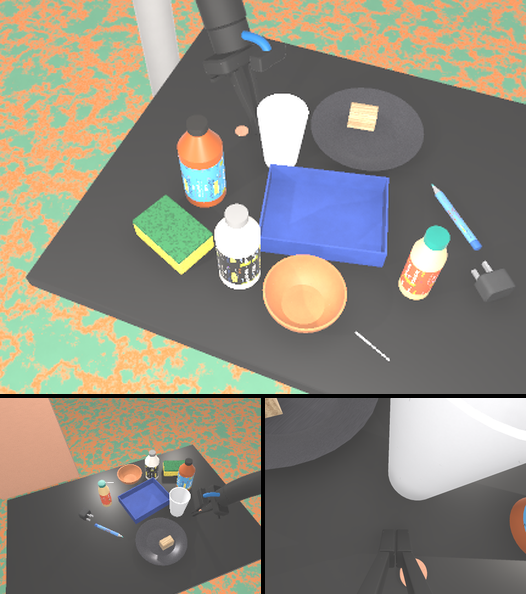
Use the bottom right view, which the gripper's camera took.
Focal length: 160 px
Compute the depth difference, the spot at pixel (452, 518) minus the cup at (452, 442).
Roughly 10.2 cm.
Guess how far the spot at pixel (352, 428) is from the lens.
Roughly 13.7 cm.
Under 30 cm from the camera, the spot at pixel (385, 452)?
Yep.
How far off is the spot at pixel (277, 471) from whoever took this picture?
Roughly 13.6 cm.
Estimate the distance that separates the spot at pixel (452, 518) and the cup at (452, 442).
Roughly 11.5 cm.
Estimate the distance between the camera and the spot at pixel (357, 453).
Roughly 15.3 cm.
How far is the spot at pixel (357, 453) to the spot at pixel (385, 452)?
Roughly 2.8 cm.
the depth at the spot at pixel (362, 481)?
Roughly 14.6 cm.
